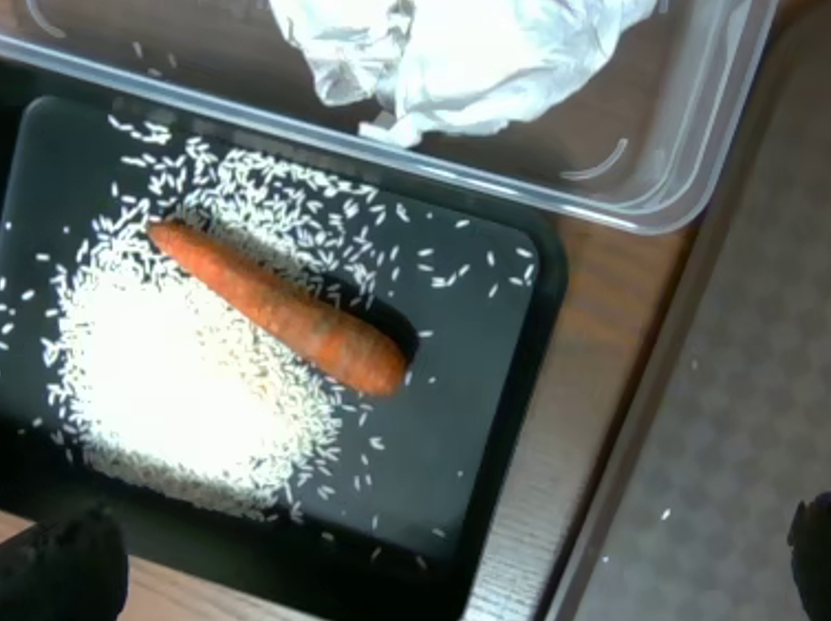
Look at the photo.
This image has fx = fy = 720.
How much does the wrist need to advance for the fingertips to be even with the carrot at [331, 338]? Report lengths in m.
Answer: Approximately 0.189 metres
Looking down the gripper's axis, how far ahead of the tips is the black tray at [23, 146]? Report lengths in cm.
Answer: Approximately 25.6 centimetres
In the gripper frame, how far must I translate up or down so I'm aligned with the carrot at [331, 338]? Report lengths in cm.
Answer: 8.1 centimetres down
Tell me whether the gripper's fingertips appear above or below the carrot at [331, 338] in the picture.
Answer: Below
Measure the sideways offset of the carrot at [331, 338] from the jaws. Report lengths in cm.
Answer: 5.1 centimetres to the left
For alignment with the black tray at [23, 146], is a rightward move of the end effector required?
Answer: No
